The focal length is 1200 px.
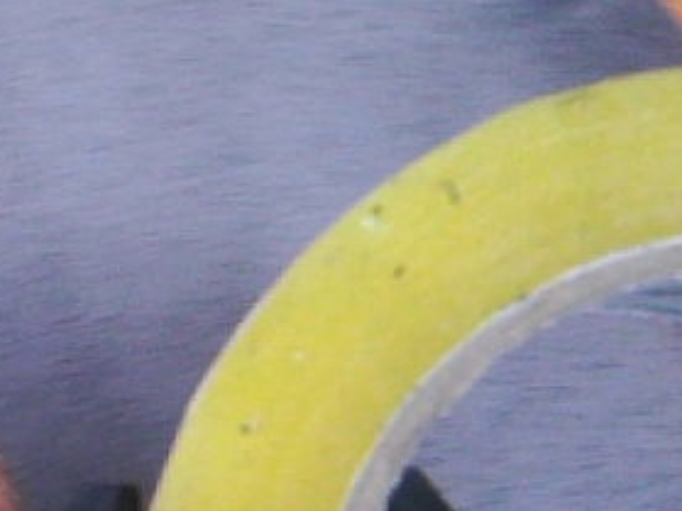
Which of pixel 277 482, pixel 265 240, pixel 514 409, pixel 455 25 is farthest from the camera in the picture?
pixel 455 25

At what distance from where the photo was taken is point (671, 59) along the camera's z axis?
1.591 ft

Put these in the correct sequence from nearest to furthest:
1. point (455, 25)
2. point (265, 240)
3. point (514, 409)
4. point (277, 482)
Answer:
1. point (277, 482)
2. point (514, 409)
3. point (265, 240)
4. point (455, 25)

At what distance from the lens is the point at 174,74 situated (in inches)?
18.82

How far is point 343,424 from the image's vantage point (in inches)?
3.66

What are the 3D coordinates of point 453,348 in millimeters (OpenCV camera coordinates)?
(9, 7, 94)

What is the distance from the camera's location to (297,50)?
19.13 inches

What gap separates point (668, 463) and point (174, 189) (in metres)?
0.199

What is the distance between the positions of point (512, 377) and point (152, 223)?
141 mm

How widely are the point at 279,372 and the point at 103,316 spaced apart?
333mm

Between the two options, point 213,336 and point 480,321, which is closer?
point 480,321

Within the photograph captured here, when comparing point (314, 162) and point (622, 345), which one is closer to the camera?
point (622, 345)

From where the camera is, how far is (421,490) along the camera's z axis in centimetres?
10.4

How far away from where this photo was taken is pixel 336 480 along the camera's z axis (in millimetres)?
93

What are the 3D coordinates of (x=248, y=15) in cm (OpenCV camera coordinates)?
(-3.9, -9.9, 49.5)

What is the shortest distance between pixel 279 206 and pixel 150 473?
115mm

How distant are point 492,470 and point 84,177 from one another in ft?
0.610

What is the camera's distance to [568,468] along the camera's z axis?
0.394 metres

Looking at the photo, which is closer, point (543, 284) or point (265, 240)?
point (543, 284)

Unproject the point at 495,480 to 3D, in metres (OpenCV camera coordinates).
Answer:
(0.050, 0.073, 0.391)

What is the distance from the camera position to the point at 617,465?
0.395 m

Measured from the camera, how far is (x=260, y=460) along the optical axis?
0.303 feet
